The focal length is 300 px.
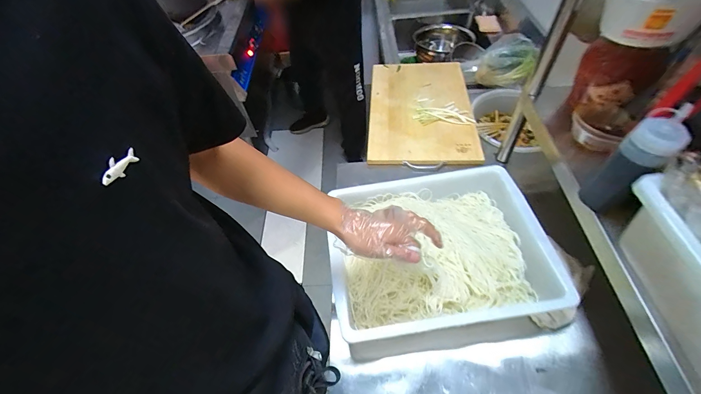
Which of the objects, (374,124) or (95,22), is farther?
(374,124)

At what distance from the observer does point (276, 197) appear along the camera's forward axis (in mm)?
454

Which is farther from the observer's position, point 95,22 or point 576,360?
point 576,360

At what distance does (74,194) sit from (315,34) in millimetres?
1602

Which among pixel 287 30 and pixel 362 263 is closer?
pixel 362 263

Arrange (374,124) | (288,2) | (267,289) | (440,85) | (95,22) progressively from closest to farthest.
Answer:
(95,22) < (267,289) < (374,124) < (440,85) < (288,2)

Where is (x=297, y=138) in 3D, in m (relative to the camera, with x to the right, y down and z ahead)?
(-0.406, -0.445, 2.305)

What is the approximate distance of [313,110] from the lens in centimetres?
226.0

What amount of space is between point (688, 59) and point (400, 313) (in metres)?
0.681

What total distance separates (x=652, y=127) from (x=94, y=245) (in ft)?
2.268

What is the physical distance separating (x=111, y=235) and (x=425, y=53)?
1.536 m

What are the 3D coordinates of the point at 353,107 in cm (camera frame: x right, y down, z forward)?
(2.2, -58.6, 197.3)

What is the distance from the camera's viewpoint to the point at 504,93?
3.810 feet

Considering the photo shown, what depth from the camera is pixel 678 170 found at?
39.4 centimetres

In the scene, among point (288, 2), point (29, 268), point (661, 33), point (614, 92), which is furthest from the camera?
point (288, 2)

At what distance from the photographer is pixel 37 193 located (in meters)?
0.263

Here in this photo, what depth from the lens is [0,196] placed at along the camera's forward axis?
0.812 ft

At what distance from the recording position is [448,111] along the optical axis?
102.5 centimetres

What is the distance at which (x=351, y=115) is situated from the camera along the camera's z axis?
6.701 ft

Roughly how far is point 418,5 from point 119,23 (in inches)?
87.28

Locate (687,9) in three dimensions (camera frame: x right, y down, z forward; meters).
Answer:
(0.518, -0.287, 0.462)

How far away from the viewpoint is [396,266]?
597mm

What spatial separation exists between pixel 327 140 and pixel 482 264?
174.7 centimetres
